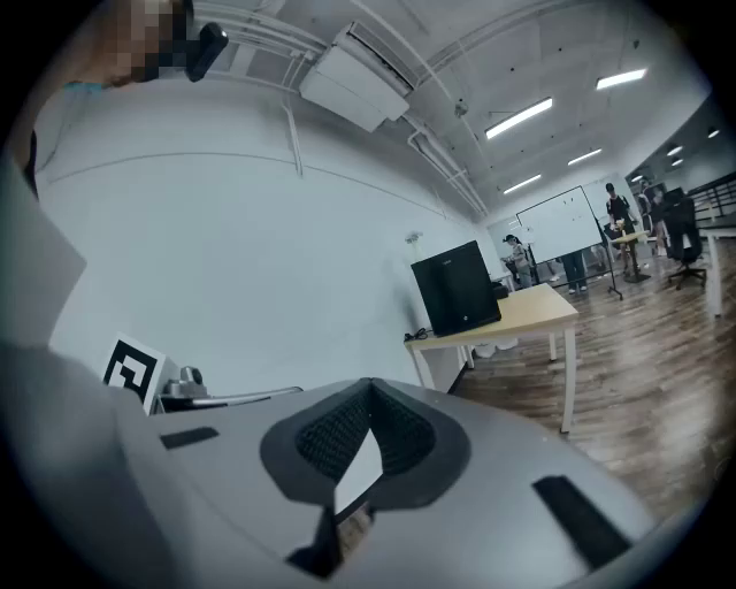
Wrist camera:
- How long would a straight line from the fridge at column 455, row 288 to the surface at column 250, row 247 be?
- 111 cm
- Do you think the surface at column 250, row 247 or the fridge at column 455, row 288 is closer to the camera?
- The surface at column 250, row 247
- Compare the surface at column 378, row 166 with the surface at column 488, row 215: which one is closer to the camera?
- The surface at column 378, row 166
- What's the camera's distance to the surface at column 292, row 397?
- 8 cm
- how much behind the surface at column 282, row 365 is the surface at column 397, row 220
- 97 cm
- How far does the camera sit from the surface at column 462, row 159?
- 306 cm
